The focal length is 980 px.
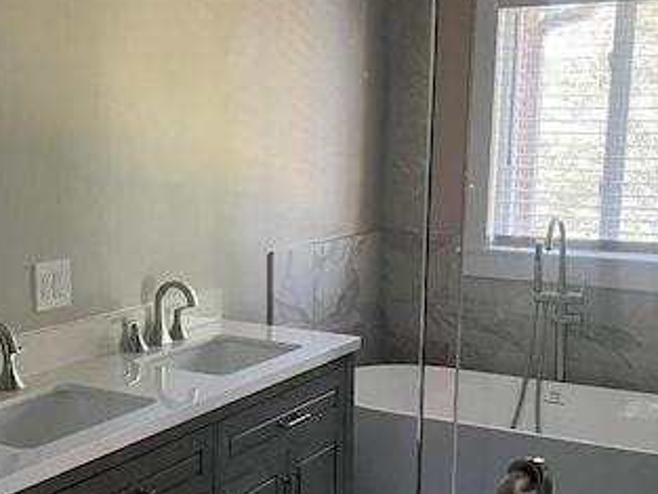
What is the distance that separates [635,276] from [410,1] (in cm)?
138

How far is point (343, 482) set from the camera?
2.89 m

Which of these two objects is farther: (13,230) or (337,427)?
(337,427)

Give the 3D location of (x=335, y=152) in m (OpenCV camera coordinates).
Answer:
(0.02, -0.32, 3.42)

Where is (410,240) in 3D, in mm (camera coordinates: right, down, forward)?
(268, -19, 3367)

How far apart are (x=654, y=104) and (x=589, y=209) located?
11.1 inches

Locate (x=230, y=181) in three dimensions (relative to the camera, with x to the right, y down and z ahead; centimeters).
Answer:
(-32, -21, 314)

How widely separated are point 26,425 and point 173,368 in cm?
50

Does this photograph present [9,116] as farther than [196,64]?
No

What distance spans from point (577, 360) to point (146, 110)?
52.6 inches

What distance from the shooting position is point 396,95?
3.40m

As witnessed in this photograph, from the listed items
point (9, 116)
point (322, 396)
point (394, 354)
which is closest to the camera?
point (9, 116)

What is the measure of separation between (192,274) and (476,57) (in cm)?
107

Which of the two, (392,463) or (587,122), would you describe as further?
(392,463)

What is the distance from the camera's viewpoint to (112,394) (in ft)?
7.49

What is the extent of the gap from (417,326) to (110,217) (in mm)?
1239

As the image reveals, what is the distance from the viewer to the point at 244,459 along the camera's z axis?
2.41 m

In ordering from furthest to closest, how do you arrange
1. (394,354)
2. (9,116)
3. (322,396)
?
(394,354)
(322,396)
(9,116)

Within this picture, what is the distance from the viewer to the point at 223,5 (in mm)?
3086

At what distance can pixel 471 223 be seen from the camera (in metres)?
2.50

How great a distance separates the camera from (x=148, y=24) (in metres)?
2.77

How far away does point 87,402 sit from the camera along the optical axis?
231 cm

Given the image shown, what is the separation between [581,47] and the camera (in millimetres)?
2499
